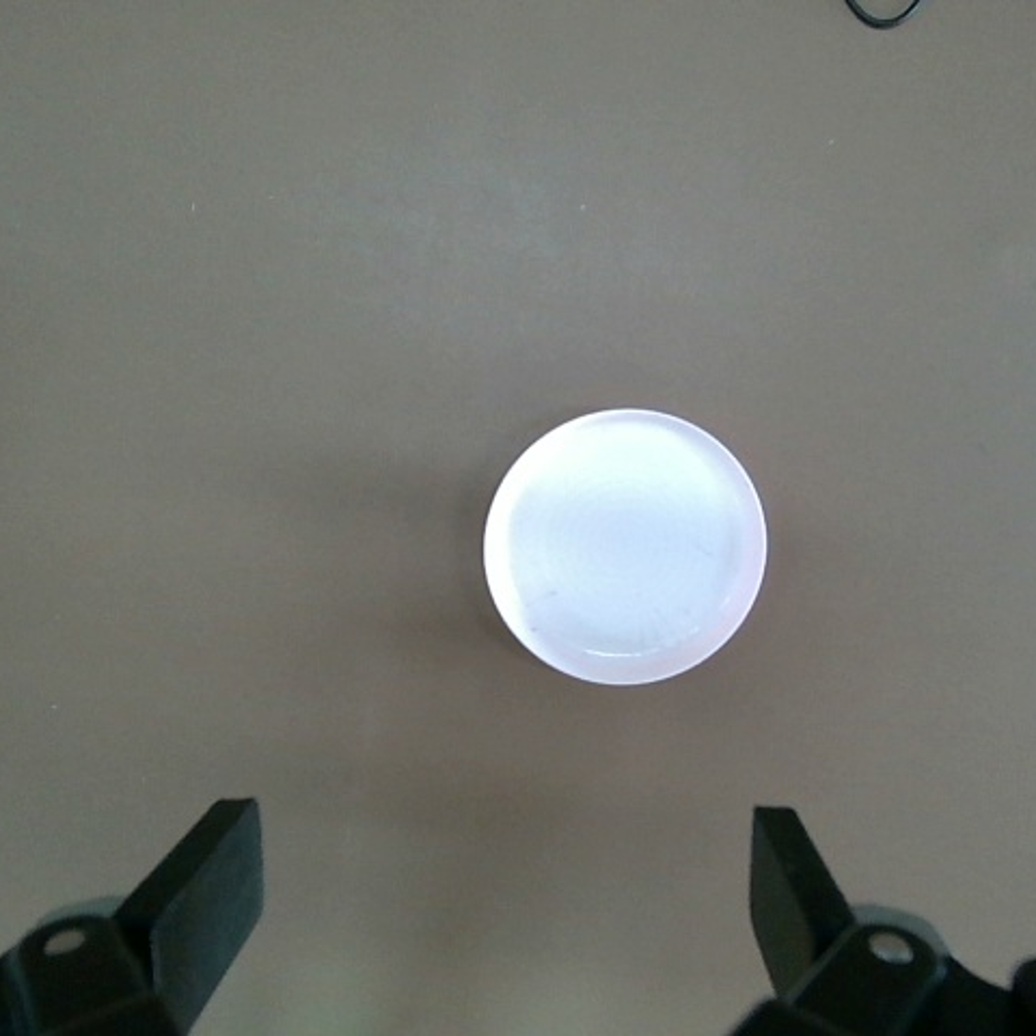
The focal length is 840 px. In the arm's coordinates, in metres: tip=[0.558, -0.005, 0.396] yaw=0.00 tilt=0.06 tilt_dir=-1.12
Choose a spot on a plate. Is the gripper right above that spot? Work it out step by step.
Plate: pixel (622, 544)
Where the gripper would land: (530, 510)
Gap right in the picture ≈ 0.062 m
Gap up in the picture ≈ -0.025 m
Picture right, in the arm's axes = (cos(yaw), sin(yaw)) = (cos(0.00), sin(0.00)) = (1.000, 0.000)
Picture up, in the arm's axes = (-sin(yaw), cos(yaw)) = (0.000, 1.000)
Move = gap right × picture right + gap up × picture up = 0.062 × (1.000, 0.000) + (-0.025) × (0.000, 1.000) = (0.062, -0.025) m
New position = tip + move = (0.558, -0.005) + (0.062, -0.025) = (0.620, -0.030) m
Distance to move = √(0.062² + (-0.025)²) = 0.067 m
Lined up (within 0.02 m)? 0.067 ≥ 0.02, so no
